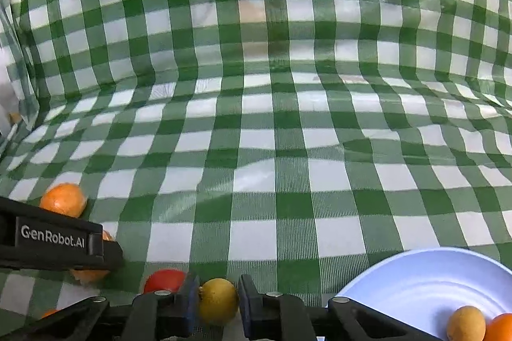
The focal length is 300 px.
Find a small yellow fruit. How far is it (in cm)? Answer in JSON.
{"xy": [218, 295], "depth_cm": 12.9}
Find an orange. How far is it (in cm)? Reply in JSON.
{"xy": [66, 199], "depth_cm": 21.8}
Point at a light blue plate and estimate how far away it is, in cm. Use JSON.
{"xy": [417, 287], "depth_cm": 14.9}
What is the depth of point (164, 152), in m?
0.274
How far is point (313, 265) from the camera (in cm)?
18.1
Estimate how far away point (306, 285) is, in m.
0.174
